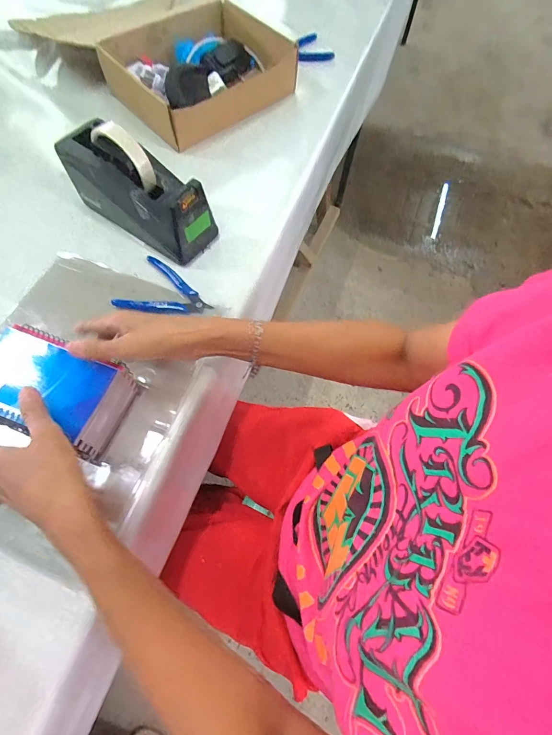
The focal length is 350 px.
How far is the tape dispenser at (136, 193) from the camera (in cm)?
46.2
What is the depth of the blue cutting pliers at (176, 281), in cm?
45.5
